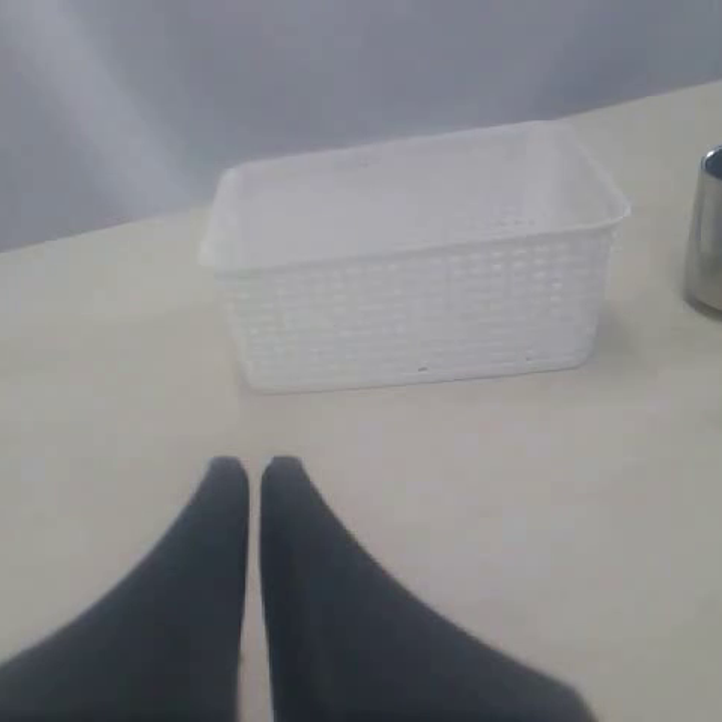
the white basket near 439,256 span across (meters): 0.194
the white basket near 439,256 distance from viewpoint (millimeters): 364
